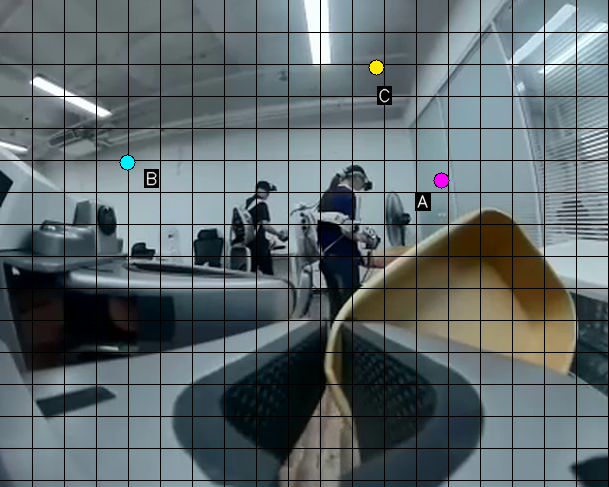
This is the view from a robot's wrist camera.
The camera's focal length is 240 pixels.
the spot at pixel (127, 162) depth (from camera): 388 cm.
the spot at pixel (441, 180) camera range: 237 cm.
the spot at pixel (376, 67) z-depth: 280 cm.
